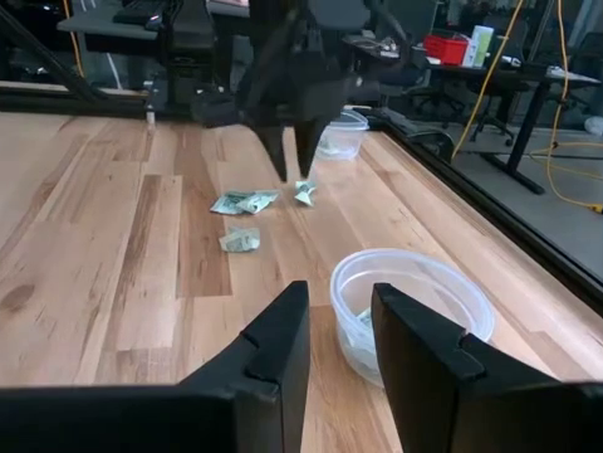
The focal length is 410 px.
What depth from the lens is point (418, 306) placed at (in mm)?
90

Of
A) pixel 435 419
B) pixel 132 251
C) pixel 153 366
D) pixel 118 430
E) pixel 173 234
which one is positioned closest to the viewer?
pixel 118 430

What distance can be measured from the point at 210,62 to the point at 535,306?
56.8 centimetres

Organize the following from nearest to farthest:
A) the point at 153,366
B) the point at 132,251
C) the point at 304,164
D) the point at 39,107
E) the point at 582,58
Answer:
the point at 153,366 → the point at 132,251 → the point at 304,164 → the point at 39,107 → the point at 582,58

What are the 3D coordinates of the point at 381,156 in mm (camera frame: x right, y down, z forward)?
(136, -118, 685)

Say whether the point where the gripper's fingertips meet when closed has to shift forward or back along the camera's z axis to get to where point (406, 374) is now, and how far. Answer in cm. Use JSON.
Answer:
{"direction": "back", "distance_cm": 3.0}

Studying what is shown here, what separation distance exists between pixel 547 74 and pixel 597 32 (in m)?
1.345

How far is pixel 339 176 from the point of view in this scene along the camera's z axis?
1.932 feet

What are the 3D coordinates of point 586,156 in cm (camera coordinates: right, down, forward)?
(284.2, -69.6, 396.2)

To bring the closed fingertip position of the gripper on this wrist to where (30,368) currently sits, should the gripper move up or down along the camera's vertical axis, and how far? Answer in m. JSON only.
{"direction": "down", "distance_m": 0.072}

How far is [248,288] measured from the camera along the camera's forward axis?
35.2 centimetres

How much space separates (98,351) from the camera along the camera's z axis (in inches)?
10.92

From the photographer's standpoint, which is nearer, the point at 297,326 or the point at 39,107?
the point at 297,326

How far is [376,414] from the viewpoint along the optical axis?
0.262m

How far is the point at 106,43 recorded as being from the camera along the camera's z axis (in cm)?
119.5

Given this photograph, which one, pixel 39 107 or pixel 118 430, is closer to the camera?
pixel 118 430

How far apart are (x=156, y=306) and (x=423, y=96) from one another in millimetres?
3645

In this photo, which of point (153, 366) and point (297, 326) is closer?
point (297, 326)

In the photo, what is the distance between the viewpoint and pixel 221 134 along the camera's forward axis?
68.5 centimetres

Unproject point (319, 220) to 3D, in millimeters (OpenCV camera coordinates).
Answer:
(22, -7, 472)

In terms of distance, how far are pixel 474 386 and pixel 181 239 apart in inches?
14.78

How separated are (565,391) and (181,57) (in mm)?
682

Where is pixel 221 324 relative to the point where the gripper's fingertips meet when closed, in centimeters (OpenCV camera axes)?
(-7.4, 5.7, 20.5)

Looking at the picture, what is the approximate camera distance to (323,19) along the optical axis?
0.294 m

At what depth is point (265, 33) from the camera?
33.4 centimetres

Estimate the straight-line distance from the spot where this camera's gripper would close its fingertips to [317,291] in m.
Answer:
0.256

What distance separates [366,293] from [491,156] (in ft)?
11.808
